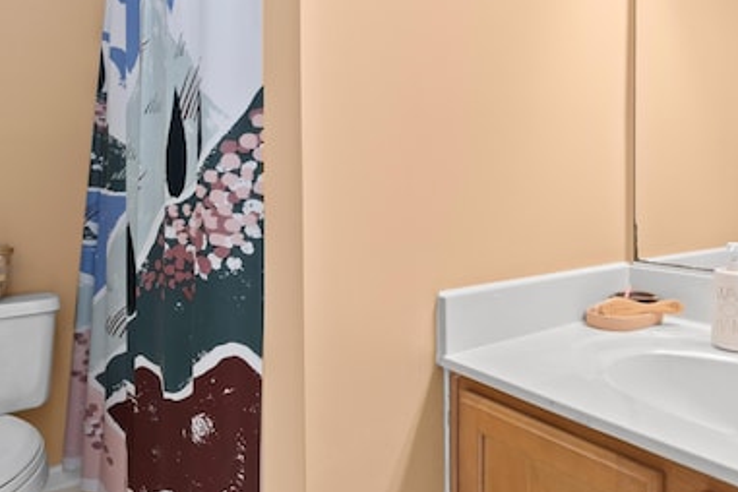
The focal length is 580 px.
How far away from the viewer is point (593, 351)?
1.11 meters

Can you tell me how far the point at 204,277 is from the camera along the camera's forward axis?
1.31m

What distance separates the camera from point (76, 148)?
2294 mm

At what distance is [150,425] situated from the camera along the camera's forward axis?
1666 mm

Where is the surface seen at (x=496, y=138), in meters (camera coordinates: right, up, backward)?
(0.26, 0.22, -1.14)

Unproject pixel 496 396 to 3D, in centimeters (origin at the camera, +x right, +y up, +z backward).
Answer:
(22, -25, -102)

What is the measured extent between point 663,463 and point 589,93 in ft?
2.69

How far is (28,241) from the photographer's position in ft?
7.33

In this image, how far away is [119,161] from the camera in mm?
2078

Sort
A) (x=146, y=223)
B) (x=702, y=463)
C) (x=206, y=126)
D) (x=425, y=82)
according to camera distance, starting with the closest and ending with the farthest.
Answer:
(x=702, y=463) → (x=425, y=82) → (x=206, y=126) → (x=146, y=223)

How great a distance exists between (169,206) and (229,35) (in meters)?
0.49

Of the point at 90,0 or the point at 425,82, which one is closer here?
the point at 425,82

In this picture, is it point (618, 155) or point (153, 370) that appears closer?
point (618, 155)

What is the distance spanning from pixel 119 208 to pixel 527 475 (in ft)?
5.43

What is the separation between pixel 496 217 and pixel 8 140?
189cm

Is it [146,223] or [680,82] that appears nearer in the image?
[680,82]

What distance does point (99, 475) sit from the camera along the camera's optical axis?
2.28 meters

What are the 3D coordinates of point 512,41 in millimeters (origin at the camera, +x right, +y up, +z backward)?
(294, 419, -1141)

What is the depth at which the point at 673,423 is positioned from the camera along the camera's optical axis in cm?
79

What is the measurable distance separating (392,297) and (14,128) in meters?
1.82

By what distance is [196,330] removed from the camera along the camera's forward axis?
1368mm

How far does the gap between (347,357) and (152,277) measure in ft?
2.65

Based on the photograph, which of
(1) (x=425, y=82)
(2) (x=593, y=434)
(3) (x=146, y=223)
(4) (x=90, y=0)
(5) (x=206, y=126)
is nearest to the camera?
(2) (x=593, y=434)
